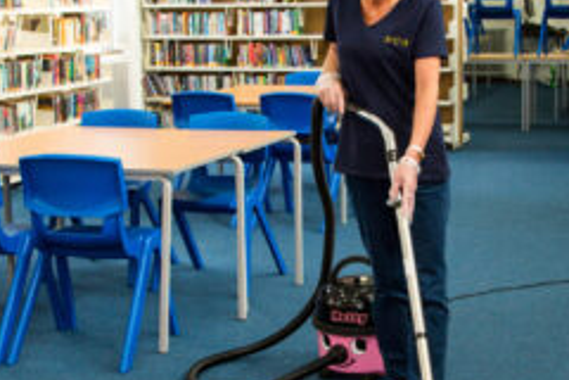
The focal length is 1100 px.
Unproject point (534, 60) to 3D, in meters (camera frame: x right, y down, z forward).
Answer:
(2.38, -1.23, 10.25)

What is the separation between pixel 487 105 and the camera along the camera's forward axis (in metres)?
12.6

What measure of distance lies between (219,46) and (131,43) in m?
0.81

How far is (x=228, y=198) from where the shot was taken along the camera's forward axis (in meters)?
5.18

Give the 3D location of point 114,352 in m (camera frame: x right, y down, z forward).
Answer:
(-0.65, 0.62, 4.33)

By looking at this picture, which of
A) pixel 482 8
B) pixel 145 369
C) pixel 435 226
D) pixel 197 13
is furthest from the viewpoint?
pixel 482 8

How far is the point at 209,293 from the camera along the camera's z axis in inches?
202

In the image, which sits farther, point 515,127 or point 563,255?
point 515,127

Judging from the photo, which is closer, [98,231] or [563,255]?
[98,231]

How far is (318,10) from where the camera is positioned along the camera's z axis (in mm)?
9730

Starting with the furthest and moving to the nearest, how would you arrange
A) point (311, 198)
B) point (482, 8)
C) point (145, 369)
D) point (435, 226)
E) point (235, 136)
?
point (482, 8), point (311, 198), point (235, 136), point (145, 369), point (435, 226)

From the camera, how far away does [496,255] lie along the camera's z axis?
5676mm

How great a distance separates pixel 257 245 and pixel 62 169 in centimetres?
207

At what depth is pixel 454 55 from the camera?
9285 mm

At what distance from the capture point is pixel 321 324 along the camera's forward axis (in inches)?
151

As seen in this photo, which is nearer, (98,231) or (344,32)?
(344,32)

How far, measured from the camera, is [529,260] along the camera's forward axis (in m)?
5.55

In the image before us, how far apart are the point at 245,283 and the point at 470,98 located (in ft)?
29.4

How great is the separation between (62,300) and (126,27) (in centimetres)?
579

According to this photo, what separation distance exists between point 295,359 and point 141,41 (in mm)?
6426

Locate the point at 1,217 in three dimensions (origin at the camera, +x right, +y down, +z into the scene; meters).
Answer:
(-1.17, 0.11, 4.68)

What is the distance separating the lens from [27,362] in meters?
4.26

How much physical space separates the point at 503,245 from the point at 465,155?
3.36 m
